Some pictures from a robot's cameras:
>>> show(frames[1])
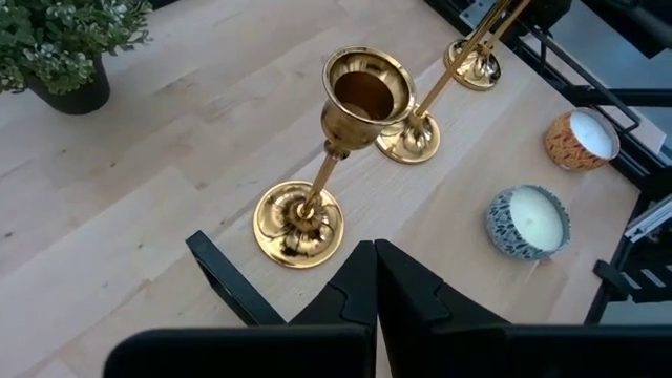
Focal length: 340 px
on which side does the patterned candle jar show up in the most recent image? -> right
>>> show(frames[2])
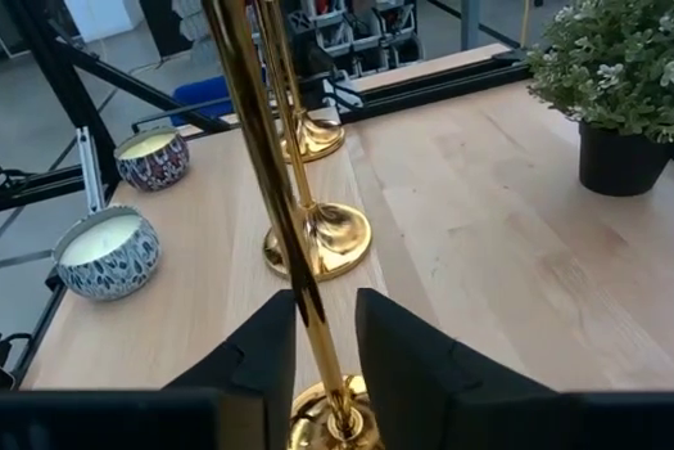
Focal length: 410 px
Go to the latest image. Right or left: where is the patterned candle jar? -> left
